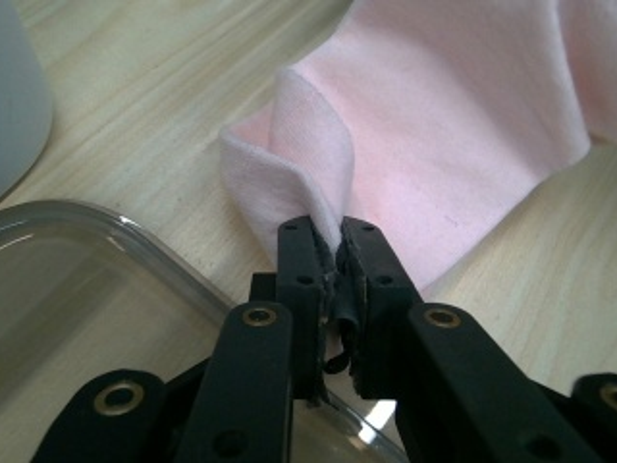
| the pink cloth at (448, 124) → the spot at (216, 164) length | 8 cm |
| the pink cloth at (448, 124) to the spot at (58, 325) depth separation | 3 cm |
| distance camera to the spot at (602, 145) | 16 cm |
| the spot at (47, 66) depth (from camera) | 13 cm |
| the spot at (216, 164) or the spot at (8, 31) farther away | the spot at (216, 164) |
